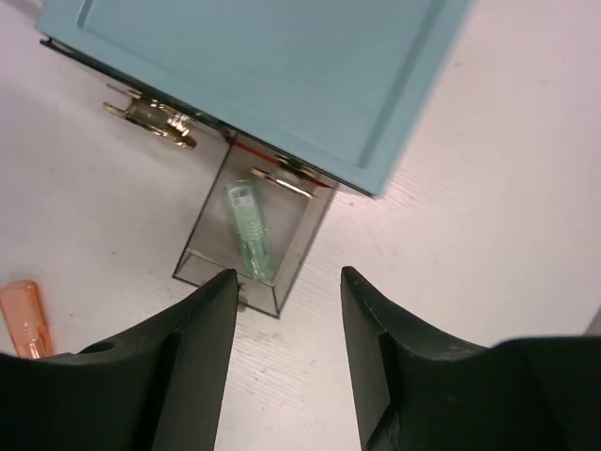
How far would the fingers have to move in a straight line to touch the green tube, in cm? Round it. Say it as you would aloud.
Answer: Seventeen centimetres
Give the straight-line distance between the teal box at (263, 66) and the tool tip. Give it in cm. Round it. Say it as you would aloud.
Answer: Nine centimetres
